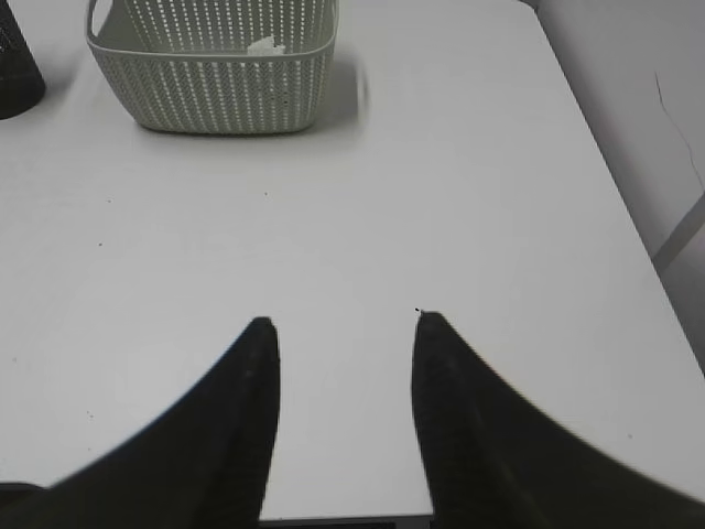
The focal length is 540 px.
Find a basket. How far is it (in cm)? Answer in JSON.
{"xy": [172, 57], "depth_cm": 41.5}
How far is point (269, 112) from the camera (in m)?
0.468
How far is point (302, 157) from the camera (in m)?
0.479
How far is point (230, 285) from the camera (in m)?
0.392
